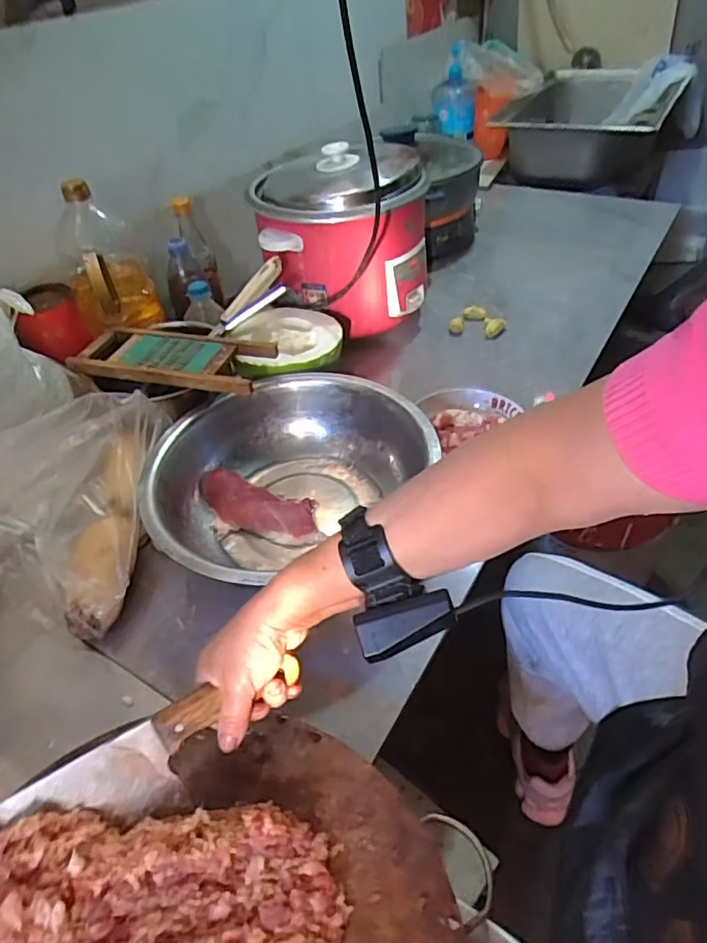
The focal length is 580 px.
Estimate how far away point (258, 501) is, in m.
0.742
